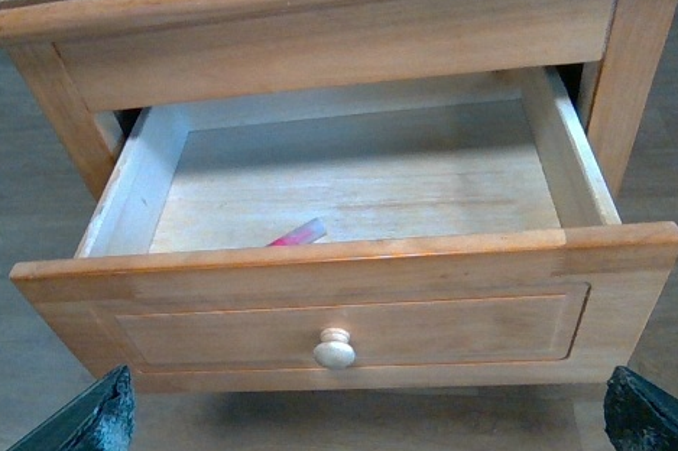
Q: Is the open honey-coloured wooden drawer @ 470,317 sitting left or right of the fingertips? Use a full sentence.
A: With respect to the fingers, the open honey-coloured wooden drawer @ 470,317 is located on the right.
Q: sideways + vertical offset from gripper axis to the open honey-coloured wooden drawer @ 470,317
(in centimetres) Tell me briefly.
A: You'd move 8.3 centimetres right and 13.0 centimetres down.
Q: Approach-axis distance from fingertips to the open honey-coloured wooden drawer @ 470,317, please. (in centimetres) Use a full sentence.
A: Along the gripper's pointing direction, the open honey-coloured wooden drawer @ 470,317 lies ahead of the fingertips by 19.3 centimetres.
